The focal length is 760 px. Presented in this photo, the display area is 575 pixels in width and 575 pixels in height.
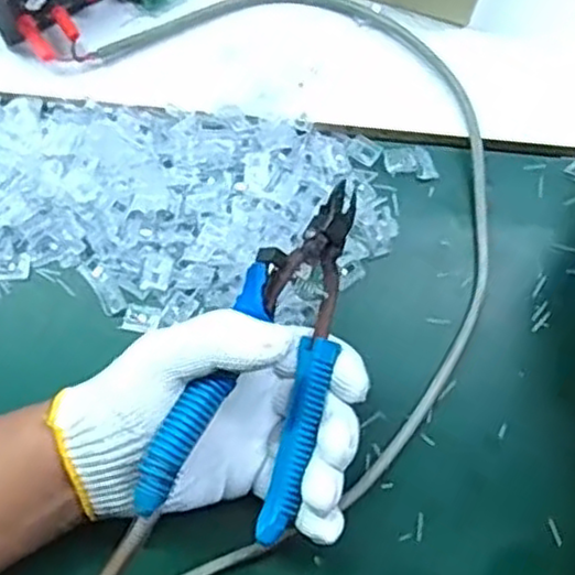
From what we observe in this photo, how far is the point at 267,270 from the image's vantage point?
1.245ft

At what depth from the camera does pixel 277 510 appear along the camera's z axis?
1.273 feet

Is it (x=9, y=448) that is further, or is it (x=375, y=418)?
(x=375, y=418)

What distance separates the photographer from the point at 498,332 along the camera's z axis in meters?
0.451

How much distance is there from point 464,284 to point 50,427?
0.245m

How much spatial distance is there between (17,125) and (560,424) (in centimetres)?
37.0

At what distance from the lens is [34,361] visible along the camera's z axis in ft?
1.475

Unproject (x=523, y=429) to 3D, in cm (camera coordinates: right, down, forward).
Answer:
(13.6, 8.1, 44.1)

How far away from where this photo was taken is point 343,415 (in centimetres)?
39.0

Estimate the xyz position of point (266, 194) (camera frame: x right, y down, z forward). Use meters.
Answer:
(-0.013, -0.056, 0.459)

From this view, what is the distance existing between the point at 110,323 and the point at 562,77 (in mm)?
321

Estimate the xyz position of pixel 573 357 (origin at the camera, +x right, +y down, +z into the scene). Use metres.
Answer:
(0.170, 0.041, 0.451)

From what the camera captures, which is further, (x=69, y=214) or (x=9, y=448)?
(x=69, y=214)

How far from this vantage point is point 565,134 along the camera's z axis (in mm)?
464

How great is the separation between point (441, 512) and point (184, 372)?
0.180 m

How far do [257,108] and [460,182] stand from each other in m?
0.137

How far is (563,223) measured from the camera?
1.532ft

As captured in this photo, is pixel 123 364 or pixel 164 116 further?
pixel 164 116

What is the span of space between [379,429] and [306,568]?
3.33 inches

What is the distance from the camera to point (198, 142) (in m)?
0.469

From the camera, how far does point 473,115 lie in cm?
46.4
